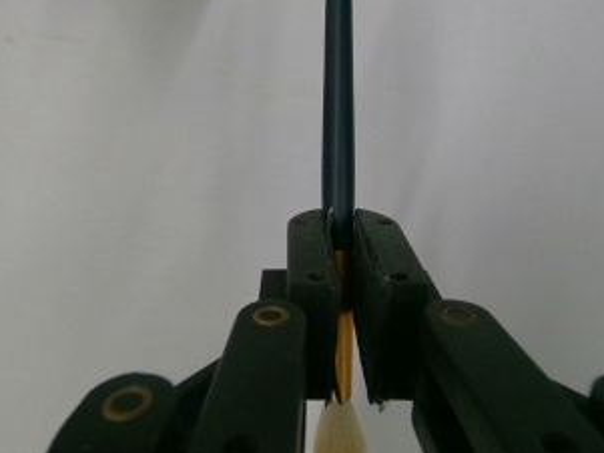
farther from lens, the surface at column 23, row 37 or the white bristle tuft at column 338, row 437 - the surface at column 23, row 37
depth at the surface at column 167, row 277 - 19 cm
camera distance difference the surface at column 528, row 333 vs the surface at column 448, row 315 - 9 cm
